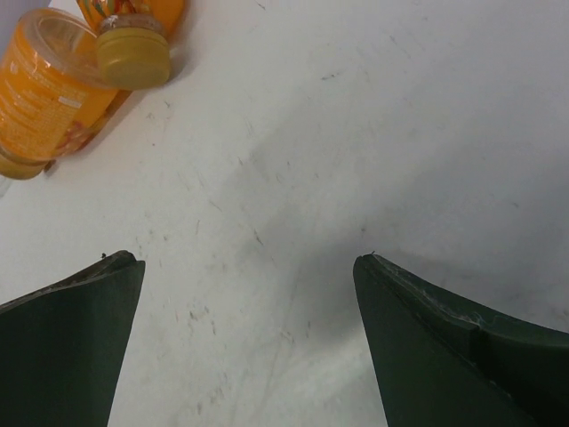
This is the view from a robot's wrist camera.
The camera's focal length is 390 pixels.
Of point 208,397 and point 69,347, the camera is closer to point 69,347.
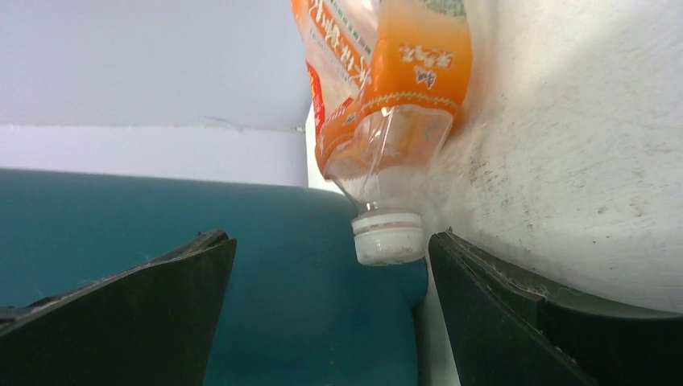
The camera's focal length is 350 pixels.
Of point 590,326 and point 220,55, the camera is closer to point 590,326.
